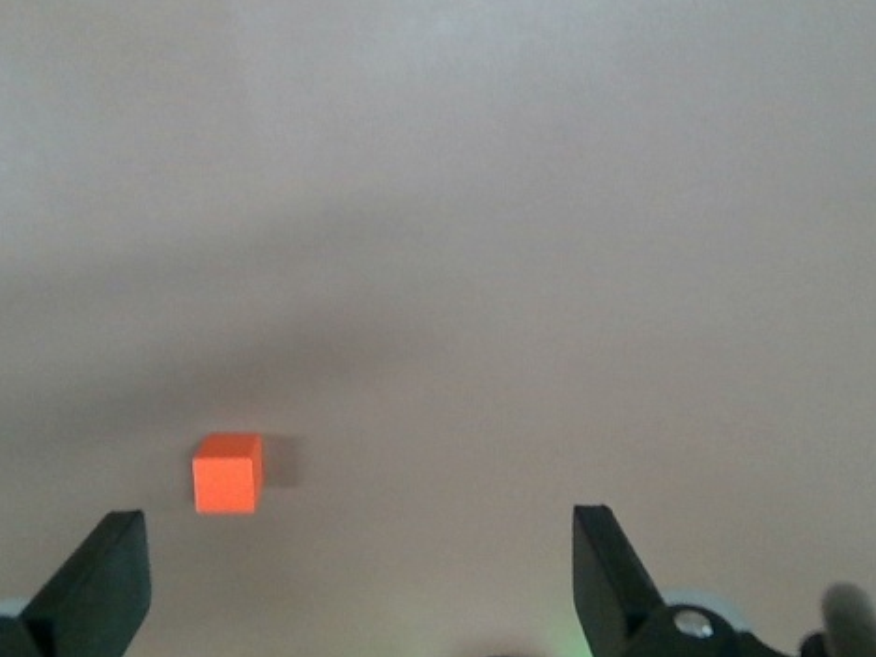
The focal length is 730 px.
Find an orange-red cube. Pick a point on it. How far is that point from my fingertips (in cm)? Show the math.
Where the fingertips would meet: pixel (360, 519), depth: about 16.4 cm
Orange-red cube: pixel (226, 463), depth: about 60.1 cm
Forward = object depth - fingertip depth = 60.1 - 16.4 = 43.7 cm
Right of the fingertips: about -14.0 cm
Down from the fingertips: about 11.3 cm
Distance = sqrt(forward^2 + right^2 + down^2) = sqrt(43.7^2 + (-14.0)^2 + 11.3^2) = 47.3 cm
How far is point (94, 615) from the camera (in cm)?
12.4
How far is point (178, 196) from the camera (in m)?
0.604
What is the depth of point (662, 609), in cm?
11.3
